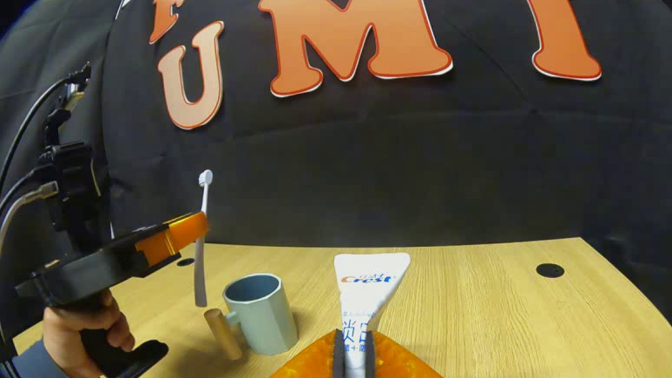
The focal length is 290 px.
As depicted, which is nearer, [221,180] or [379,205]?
[379,205]

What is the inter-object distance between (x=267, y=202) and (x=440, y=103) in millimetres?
428

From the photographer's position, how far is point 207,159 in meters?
0.639

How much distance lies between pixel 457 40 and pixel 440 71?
2.96 inches

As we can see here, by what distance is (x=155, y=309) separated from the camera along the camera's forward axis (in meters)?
0.380

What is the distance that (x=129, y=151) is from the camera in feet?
2.317

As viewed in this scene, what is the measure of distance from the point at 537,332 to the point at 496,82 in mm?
423

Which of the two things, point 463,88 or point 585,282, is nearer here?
point 585,282

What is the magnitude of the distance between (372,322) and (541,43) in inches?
20.80

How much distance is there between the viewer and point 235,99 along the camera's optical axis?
0.564m

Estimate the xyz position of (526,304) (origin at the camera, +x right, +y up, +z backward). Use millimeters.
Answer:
(254, -169, -278)

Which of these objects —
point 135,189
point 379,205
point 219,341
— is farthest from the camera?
point 135,189

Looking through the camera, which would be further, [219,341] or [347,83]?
[347,83]

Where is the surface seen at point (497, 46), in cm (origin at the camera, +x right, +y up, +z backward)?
(26.1, 27.9, -35.2)

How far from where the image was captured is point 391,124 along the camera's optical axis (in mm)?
474

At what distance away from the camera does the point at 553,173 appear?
1.287ft

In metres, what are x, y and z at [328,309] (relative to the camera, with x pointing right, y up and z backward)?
(-0.012, -0.192, -0.360)

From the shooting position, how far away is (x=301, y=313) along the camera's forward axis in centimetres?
35.8

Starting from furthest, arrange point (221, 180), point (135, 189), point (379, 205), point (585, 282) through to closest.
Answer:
point (135, 189) > point (221, 180) > point (379, 205) > point (585, 282)

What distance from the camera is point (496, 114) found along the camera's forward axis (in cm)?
39.9

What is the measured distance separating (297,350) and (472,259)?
34.5cm

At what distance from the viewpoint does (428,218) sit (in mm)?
512

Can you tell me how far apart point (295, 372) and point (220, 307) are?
0.373 metres
